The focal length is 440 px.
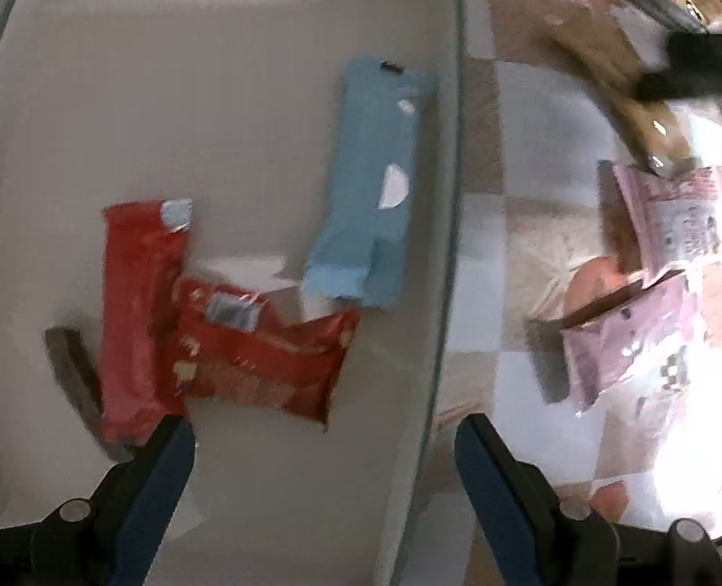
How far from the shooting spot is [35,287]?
162 millimetres

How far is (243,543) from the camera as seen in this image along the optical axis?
0.558ft

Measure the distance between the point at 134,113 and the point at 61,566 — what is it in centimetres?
17.3

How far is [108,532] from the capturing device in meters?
0.060

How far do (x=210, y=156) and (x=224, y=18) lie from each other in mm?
67

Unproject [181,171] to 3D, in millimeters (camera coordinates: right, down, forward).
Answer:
(-72, -50, 163)

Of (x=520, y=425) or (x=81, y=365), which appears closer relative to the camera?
(x=81, y=365)

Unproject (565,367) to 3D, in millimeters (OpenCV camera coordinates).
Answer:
(91, 32, 178)

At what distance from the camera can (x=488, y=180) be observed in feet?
0.567

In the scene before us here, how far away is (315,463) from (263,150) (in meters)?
0.128

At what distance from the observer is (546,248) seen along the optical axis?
0.573 feet

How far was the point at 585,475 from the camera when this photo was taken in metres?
0.181

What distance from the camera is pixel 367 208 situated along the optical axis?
6.29 inches

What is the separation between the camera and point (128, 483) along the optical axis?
0.240 feet

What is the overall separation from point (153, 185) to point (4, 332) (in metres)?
0.108

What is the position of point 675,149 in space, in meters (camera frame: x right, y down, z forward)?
(0.163, -0.074, 0.174)

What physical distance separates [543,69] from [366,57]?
0.082m

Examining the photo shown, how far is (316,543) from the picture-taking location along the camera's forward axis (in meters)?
0.171

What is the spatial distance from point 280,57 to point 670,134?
7.58 inches

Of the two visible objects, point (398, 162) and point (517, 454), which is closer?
point (398, 162)

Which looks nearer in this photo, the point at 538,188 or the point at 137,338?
the point at 137,338
